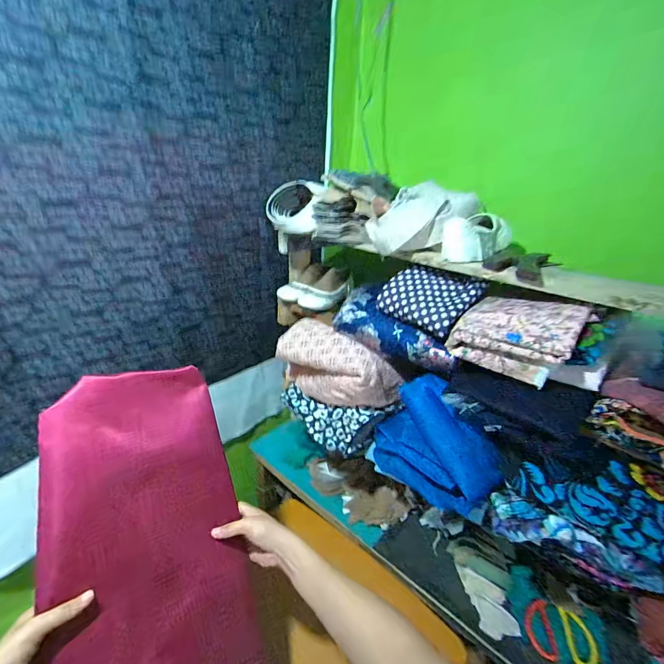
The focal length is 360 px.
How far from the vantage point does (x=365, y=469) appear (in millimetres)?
1032

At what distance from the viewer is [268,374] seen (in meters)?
1.190

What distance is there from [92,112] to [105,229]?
20.7cm

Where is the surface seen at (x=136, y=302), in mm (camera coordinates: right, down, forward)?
(-446, -68, 811)

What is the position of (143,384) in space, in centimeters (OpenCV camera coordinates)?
(-27.3, 7.6, 51.5)

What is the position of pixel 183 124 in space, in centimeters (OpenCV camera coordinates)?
(-32.2, -45.1, 77.5)

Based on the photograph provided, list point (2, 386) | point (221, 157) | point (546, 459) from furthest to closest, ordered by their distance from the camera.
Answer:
point (221, 157) > point (2, 386) > point (546, 459)

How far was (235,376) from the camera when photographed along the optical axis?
1.087 metres

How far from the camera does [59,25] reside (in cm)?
58.6

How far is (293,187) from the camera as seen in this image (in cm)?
86.5

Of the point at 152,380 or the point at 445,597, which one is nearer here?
the point at 152,380

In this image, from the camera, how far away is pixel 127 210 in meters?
0.734

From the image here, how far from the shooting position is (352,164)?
1181mm

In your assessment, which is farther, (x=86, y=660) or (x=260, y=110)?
(x=260, y=110)

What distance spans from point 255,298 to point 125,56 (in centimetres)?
59.3

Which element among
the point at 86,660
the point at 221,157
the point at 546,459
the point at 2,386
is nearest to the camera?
the point at 86,660

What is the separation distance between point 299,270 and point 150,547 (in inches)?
29.30

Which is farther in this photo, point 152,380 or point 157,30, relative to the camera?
point 157,30

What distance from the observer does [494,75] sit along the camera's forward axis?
0.854 m

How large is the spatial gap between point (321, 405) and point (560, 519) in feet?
1.762

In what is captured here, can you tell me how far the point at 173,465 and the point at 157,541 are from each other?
96 millimetres

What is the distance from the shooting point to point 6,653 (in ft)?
1.105

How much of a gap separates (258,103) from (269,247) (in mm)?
356
